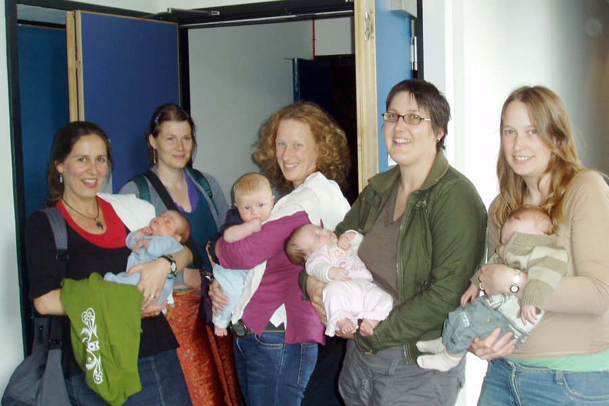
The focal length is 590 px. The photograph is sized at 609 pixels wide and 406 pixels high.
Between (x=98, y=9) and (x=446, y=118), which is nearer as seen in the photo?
(x=446, y=118)

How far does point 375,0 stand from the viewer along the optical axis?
9.29 ft

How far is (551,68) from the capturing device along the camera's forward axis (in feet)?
19.1

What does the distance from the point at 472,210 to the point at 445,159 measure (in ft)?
0.79

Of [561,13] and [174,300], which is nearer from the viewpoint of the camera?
[174,300]

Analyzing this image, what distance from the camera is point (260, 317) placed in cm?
217

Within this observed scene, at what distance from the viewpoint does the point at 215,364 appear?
3.01m

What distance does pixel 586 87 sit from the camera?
7.18 meters

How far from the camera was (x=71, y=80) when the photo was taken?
312 centimetres

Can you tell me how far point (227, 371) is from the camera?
307 cm

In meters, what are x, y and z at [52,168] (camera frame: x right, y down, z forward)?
(-1.06, -0.15, 2.48)

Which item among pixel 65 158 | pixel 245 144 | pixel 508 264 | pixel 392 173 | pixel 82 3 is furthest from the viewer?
pixel 245 144

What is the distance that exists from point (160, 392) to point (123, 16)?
2.10 metres

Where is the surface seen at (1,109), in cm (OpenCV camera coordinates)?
(-142, -44, 278)

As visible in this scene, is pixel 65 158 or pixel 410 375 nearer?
pixel 410 375

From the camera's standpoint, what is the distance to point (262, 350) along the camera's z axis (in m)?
2.18

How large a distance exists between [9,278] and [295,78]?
4234 mm

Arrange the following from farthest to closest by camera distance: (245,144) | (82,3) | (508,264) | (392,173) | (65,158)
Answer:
(245,144) → (82,3) → (65,158) → (392,173) → (508,264)

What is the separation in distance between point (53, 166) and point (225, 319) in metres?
0.97

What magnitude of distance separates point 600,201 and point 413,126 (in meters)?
0.58

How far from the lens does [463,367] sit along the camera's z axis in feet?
6.41

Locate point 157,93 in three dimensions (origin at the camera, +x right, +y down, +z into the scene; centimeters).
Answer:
(-90, -67, 363)

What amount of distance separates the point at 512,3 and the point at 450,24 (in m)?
1.44
